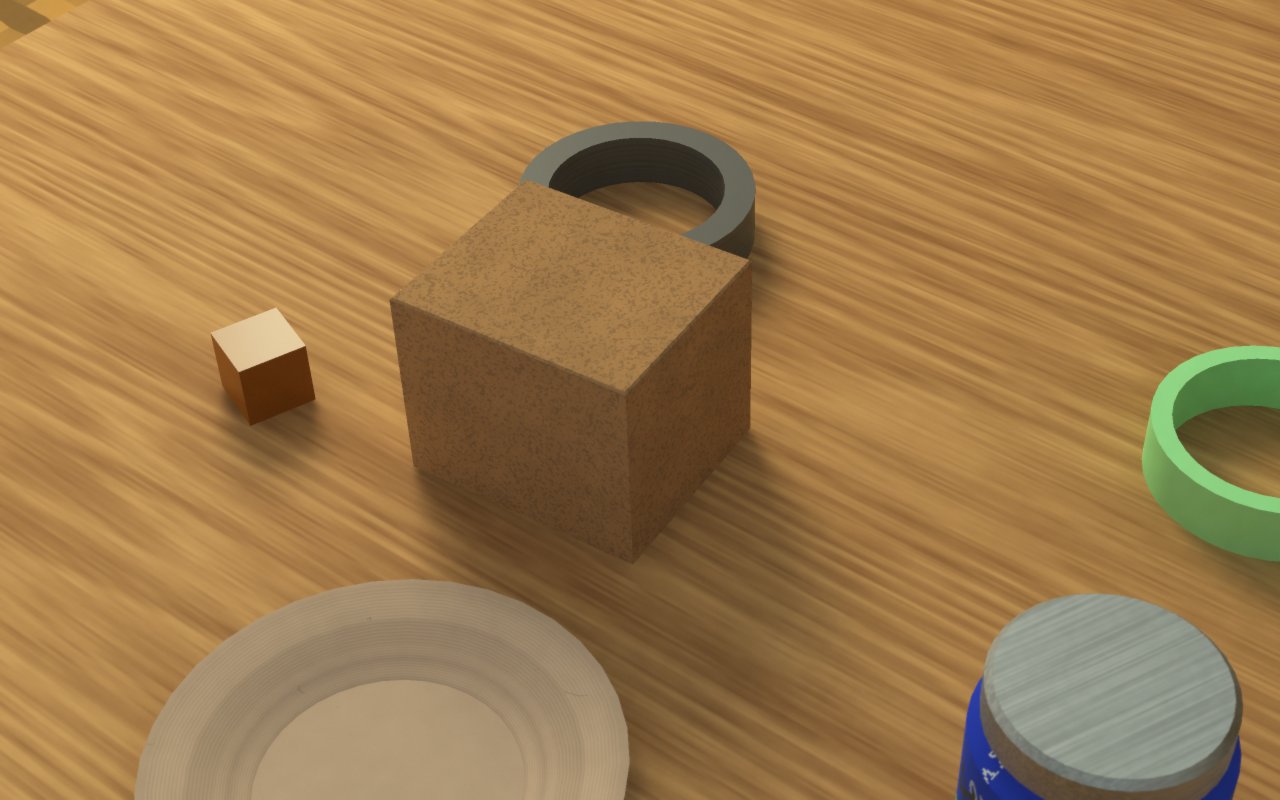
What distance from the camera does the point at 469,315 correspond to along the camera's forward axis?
0.690m

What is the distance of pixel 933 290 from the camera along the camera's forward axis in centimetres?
82.5

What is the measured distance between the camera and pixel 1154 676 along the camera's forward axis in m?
0.474

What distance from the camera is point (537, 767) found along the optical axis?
25.16 inches

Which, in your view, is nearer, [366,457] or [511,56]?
[366,457]

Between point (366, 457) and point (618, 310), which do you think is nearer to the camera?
point (618, 310)

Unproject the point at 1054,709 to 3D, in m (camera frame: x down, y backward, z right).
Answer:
(0.073, -0.467, 0.098)

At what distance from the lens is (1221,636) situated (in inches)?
26.79

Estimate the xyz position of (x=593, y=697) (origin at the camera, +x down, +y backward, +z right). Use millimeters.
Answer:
(98, -648, -15)

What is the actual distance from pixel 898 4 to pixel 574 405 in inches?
16.07

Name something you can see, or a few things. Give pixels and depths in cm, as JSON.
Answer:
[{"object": "block", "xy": [263, 366], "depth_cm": 76.1}]

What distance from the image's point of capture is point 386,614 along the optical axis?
2.233 ft

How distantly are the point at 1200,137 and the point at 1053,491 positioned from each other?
24.9cm

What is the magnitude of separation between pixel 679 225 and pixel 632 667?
0.252 meters

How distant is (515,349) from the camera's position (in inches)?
26.62

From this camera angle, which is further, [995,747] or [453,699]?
[453,699]

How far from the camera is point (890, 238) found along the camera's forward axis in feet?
2.797

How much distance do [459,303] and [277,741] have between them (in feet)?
0.535
